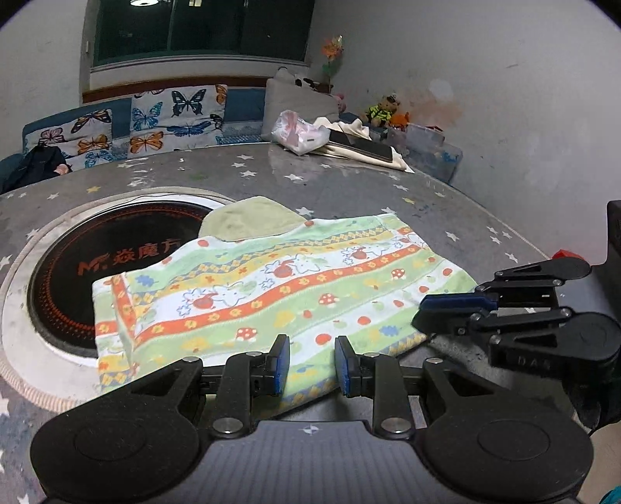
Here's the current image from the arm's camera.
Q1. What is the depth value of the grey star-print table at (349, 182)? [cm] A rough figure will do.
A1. 46 centimeters.

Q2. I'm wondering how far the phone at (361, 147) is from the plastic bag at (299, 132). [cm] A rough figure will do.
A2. 16 centimeters.

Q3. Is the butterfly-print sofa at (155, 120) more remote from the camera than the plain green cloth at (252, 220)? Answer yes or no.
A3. Yes.

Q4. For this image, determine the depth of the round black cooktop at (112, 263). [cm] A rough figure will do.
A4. 23 centimeters.

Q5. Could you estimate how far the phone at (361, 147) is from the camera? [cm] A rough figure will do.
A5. 60 centimeters.

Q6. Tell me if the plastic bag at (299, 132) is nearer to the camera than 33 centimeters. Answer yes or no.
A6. No.

